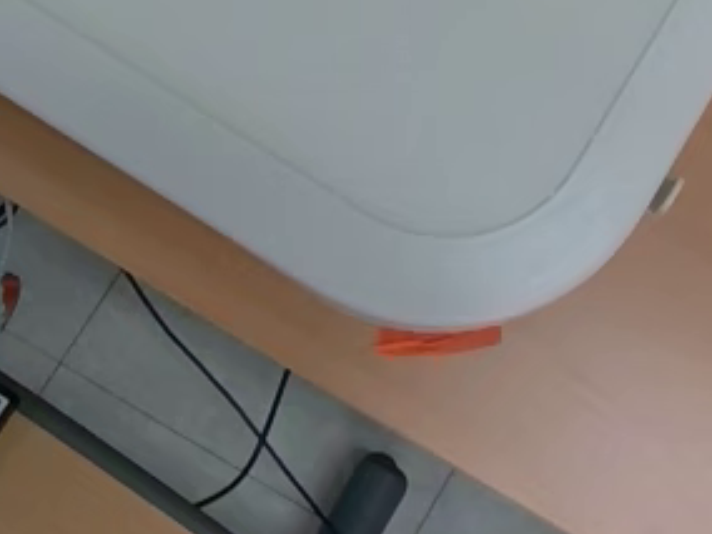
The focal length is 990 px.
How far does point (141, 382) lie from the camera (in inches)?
45.32

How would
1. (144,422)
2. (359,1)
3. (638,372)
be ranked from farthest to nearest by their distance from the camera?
(144,422)
(638,372)
(359,1)

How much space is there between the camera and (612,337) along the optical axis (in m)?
0.35

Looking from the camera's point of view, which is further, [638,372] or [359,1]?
[638,372]

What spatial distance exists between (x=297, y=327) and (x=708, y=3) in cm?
18.2

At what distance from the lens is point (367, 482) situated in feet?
3.53

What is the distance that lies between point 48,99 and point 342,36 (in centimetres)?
6.6

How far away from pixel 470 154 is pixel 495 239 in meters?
0.02

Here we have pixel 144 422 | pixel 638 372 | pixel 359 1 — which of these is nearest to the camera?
pixel 359 1

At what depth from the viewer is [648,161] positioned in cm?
22.8

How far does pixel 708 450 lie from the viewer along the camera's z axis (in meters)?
0.35

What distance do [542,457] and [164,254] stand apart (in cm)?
15.0

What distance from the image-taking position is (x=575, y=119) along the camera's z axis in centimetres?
22.6

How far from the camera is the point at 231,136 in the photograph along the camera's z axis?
22.7 cm

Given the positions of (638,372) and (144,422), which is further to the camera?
(144,422)

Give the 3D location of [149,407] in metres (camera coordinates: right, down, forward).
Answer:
(-0.229, 0.157, 1.153)

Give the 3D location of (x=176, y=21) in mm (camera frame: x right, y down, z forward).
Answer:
(-40, -55, 226)

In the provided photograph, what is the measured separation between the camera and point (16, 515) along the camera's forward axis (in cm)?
48.3

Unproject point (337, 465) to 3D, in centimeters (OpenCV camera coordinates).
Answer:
(-1.9, 22.7, 115.1)

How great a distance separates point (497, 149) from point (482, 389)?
0.468 feet

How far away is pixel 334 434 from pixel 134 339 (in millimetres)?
250

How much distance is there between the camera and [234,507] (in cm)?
115.7

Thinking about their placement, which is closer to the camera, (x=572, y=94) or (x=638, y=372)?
(x=572, y=94)
